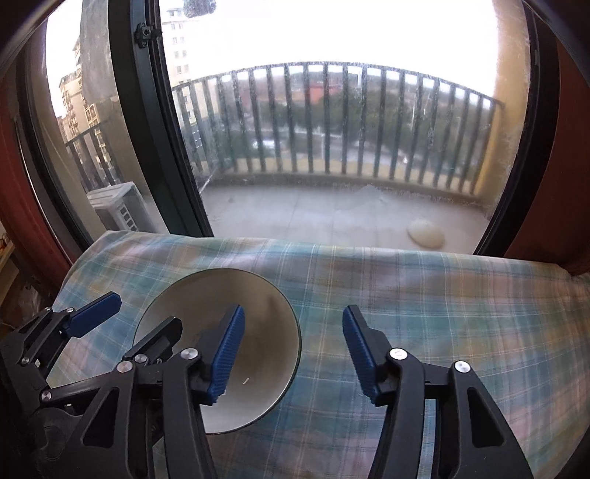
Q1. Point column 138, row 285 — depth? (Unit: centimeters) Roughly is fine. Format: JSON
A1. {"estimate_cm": 25}

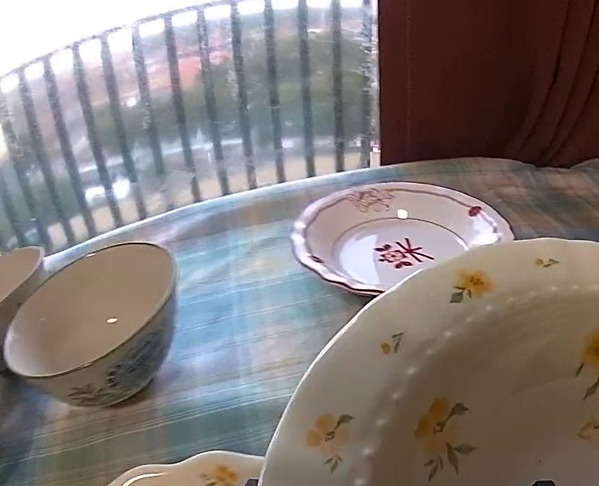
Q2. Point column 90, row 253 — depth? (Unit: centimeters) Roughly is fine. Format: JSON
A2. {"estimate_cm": 31}

